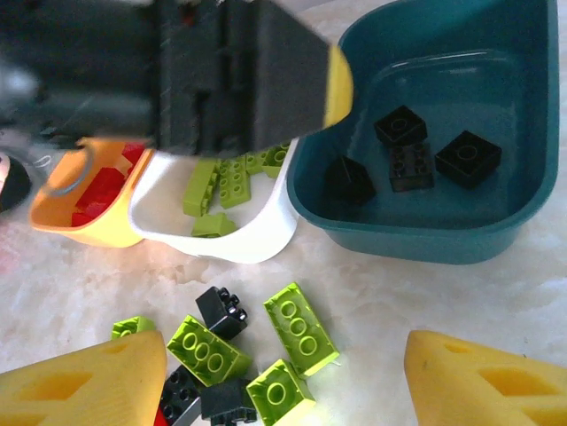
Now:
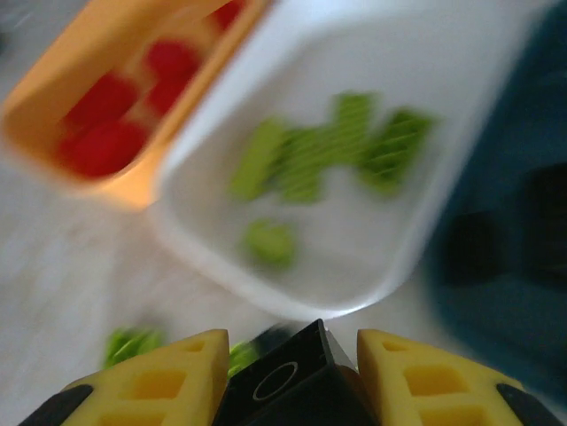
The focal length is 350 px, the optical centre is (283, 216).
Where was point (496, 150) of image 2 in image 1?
[357, 120]
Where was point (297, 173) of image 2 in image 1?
[229, 181]
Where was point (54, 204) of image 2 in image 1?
[75, 266]
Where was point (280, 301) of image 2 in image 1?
[234, 268]
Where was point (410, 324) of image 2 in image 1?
[323, 248]
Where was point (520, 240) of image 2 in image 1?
[383, 167]
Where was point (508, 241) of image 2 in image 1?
[375, 171]
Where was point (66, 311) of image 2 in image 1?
[88, 332]
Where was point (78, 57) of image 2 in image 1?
[79, 162]
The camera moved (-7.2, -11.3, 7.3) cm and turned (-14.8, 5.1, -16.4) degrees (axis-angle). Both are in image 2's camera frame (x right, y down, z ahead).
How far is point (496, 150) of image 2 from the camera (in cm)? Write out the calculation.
In image 1: (357, 120)
Lens distortion: small
With the camera's turn undone = (357, 120) rotated by (14.8, -5.1, 16.4) degrees = (371, 41)
Shift in x = 371 - 496 = -125 px
Pixels from centre = 371 - 283 = 88 px
Depth = (focal length · move right - pixels from centre · move ahead) / shift = (350 · (-7.2) - 88 · 7.3) / (-125) = (-2520 - 642.4) / (-125) = -3162.4 / (-125) = 25.3 cm
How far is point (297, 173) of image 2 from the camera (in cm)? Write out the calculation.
In image 1: (229, 181)
Lens distortion: small
With the camera's turn undone = (229, 181) rotated by (14.8, -5.1, 16.4) degrees = (219, 65)
Shift in y = 65 - 173 = -108 px
Pixels from centre = 65 - 216 = -151 px
Depth = (focal length · move down - pixels from centre · move ahead) / shift = (350 · (-11.3) - (-151) · 7.3) / (-108) = (-3955 - (-1102.3)) / (-108) = -2852.7 / (-108) = 26.4 cm
